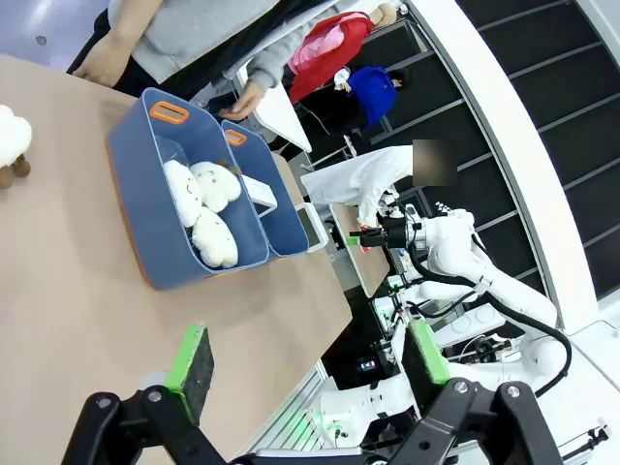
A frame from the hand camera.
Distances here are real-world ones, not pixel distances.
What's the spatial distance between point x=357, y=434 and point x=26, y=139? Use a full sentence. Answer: The distance of point x=357, y=434 from point x=26, y=139 is about 103.3 cm.
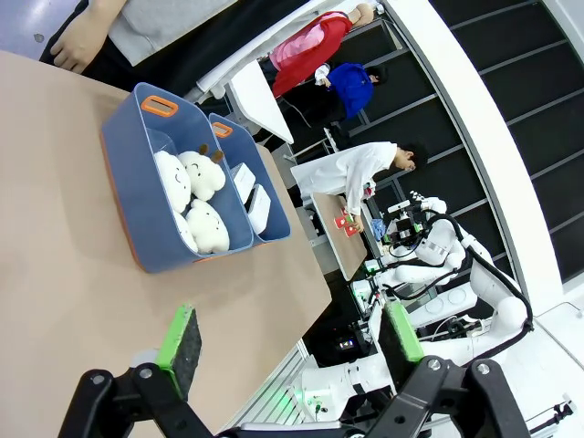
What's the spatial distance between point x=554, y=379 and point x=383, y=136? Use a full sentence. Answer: The distance of point x=554, y=379 from point x=383, y=136 is about 394.1 cm.
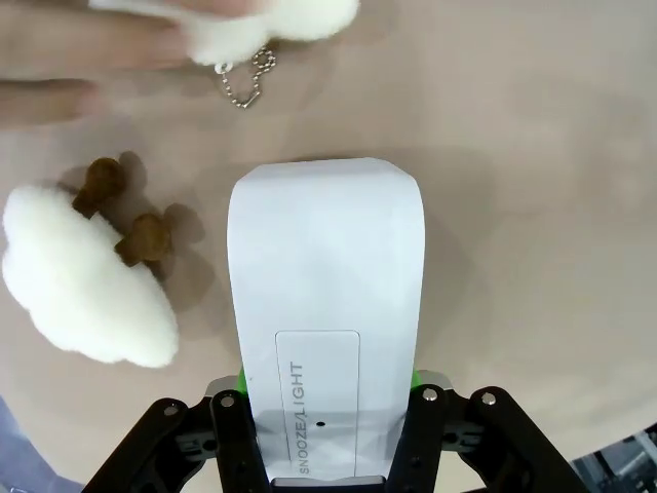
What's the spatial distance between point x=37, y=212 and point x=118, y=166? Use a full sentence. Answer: The distance of point x=37, y=212 from point x=118, y=166 is about 4.1 cm.
